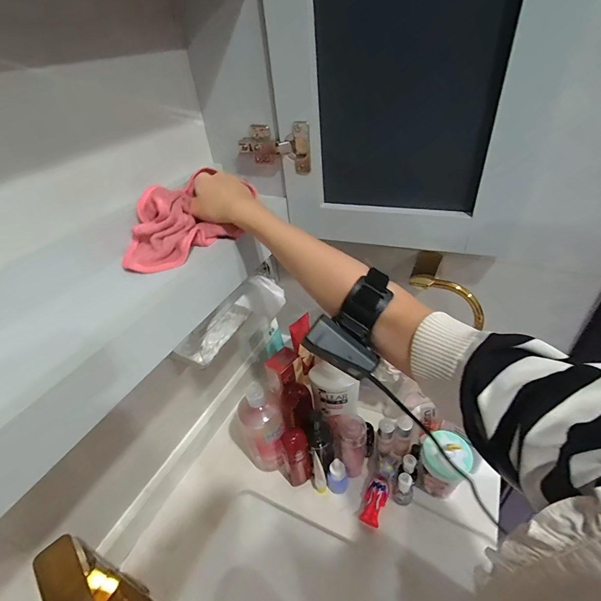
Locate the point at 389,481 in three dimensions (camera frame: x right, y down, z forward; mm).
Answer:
(145, 294, 553)

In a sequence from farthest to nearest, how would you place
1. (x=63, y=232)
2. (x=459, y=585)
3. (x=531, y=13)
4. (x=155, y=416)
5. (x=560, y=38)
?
(x=155, y=416) → (x=459, y=585) → (x=63, y=232) → (x=531, y=13) → (x=560, y=38)

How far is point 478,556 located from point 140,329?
0.546m

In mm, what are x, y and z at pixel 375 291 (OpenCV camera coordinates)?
(69, -8, 314)

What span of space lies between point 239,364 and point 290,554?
1.110 feet

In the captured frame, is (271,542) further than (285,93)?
Yes

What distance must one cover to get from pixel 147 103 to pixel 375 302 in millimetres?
373

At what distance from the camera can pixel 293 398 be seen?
53.2 centimetres

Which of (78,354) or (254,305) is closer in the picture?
(78,354)

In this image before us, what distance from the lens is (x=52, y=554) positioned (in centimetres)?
36.8

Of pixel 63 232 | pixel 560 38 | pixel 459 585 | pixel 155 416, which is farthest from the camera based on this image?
pixel 155 416

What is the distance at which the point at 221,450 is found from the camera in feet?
2.051

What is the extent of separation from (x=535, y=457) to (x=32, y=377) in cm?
38.8

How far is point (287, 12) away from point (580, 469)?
1.517ft

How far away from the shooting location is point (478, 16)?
1.107 ft

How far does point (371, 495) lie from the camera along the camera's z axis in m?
0.535

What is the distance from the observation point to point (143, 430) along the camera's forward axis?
1.763 ft

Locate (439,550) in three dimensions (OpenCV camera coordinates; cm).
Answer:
(19.9, 35.8, 48.9)

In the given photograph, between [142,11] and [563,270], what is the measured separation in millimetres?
596

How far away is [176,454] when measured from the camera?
1.914 feet

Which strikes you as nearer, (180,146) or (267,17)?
(267,17)

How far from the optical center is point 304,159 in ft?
1.481

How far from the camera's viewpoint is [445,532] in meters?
0.505
